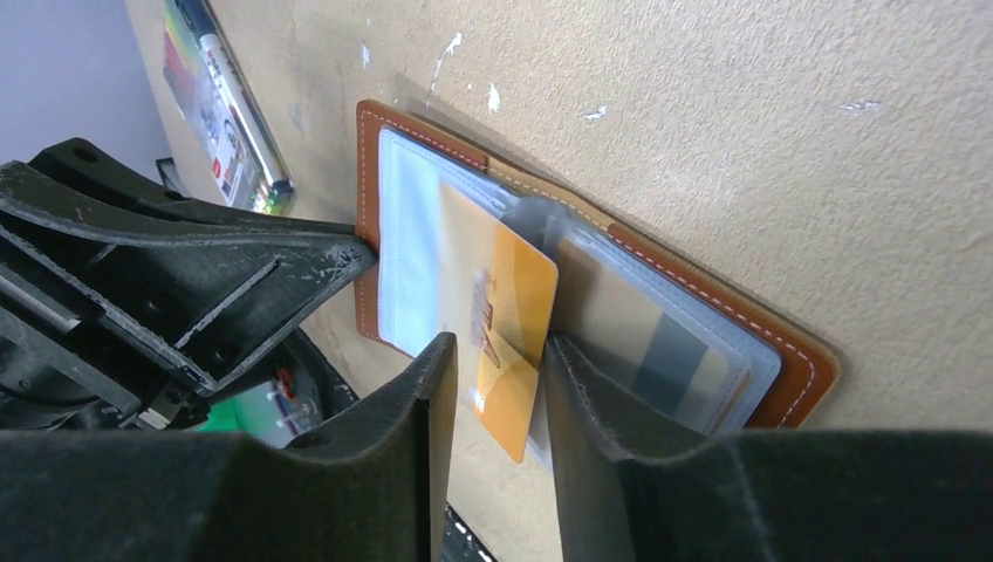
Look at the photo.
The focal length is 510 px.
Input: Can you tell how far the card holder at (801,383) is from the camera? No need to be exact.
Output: 103 millimeters
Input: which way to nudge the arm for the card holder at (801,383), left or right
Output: right
